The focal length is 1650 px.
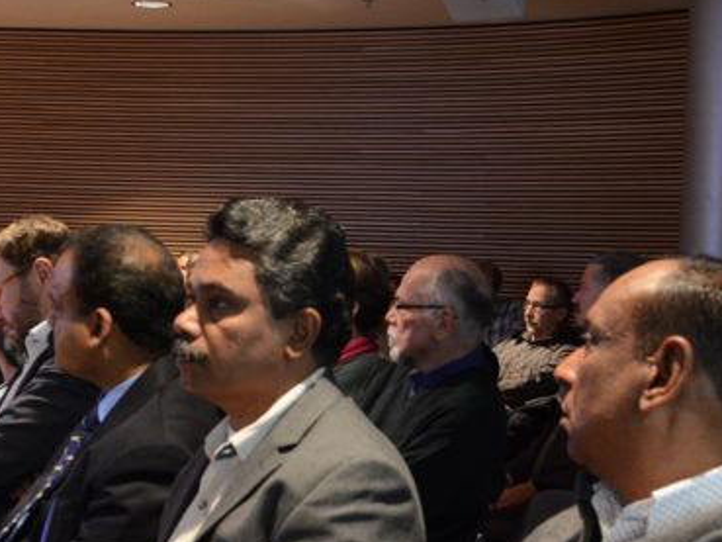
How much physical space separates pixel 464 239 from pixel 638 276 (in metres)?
9.02

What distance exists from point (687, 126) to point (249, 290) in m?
5.76

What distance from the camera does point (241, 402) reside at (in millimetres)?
2638

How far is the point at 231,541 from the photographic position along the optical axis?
242 cm

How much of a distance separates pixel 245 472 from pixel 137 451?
592mm

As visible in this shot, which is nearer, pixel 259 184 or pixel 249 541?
pixel 249 541

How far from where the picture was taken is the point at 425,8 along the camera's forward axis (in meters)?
10.4

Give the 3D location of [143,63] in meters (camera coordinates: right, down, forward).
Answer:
(-1.51, -1.43, 11.51)

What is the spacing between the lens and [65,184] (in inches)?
454

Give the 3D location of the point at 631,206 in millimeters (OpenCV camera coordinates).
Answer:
(1632, -382, 10336)

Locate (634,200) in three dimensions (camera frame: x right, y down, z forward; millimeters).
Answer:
(1652, -417, 10317)

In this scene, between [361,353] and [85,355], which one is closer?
[85,355]

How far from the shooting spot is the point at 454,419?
4489 millimetres

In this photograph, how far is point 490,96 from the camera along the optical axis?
11.0 m

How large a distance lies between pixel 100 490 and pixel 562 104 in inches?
312

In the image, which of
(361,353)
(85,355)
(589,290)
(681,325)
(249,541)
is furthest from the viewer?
(589,290)

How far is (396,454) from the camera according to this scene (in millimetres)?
2474

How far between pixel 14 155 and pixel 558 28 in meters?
3.78

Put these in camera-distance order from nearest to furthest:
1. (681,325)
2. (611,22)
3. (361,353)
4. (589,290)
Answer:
(681,325) < (361,353) < (589,290) < (611,22)

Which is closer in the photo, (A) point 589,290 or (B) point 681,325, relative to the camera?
(B) point 681,325

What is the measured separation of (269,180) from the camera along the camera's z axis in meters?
11.5

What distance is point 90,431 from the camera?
3493mm

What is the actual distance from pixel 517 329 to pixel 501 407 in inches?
193
